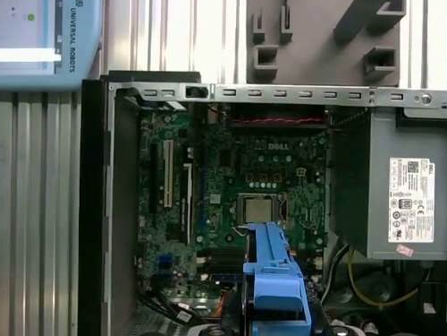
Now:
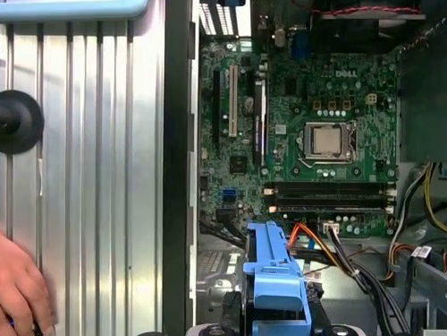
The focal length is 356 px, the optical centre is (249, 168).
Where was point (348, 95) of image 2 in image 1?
[279, 167]
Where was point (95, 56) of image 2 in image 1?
[40, 124]
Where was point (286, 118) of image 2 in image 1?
[220, 188]
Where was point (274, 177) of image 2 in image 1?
[208, 244]
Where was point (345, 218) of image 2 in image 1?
hidden
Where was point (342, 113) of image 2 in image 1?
[273, 185]
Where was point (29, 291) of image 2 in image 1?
out of view
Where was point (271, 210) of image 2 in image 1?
[202, 278]
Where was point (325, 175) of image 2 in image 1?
hidden
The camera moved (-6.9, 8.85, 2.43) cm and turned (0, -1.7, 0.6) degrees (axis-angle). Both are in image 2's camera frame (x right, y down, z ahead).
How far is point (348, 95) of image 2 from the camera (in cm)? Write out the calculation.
Match in image 1: (279, 167)
Lens distortion: small
Corrected for the turn = (279, 167) rotated by (0, 1.7, -0.6) degrees = (290, 167)
Parallax in y = 167 - 95 = 72 px
Pixels from centre = 167 - 168 = -1 px
Depth = (focal length · move down - pixels from centre · move ahead) / parallax = (356 · 8.85 - (-1) · 2.43) / 72 = (3150.6 - (-2.43)) / 72 = 3153.03 / 72 = 43.8 cm
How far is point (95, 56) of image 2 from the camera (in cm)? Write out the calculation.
Match in image 1: (40, 124)
Lens distortion: small
Corrected for the turn = (40, 124) rotated by (0, 1.7, -0.6) degrees = (54, 127)
Parallax in y = 127 - 56 = 71 px
Pixels from centre = 127 - 168 = -41 px
Depth = (focal length · move down - pixels from centre · move ahead) / parallax = (356 · 8.85 - (-41) · 2.43) / 71 = (3150.6 - (-99.63)) / 71 = 3250.23 / 71 = 45.8 cm
